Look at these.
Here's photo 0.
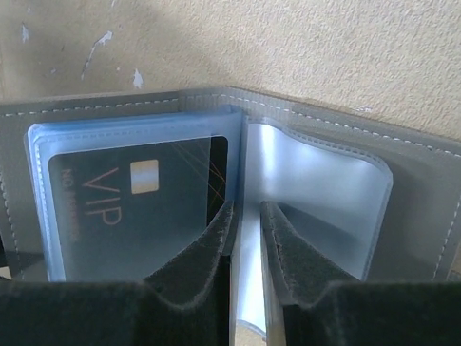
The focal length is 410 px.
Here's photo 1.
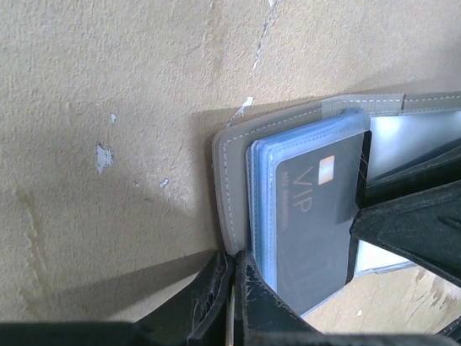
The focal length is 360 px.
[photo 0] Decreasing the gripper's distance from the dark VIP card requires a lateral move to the left.
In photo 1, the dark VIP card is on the right.
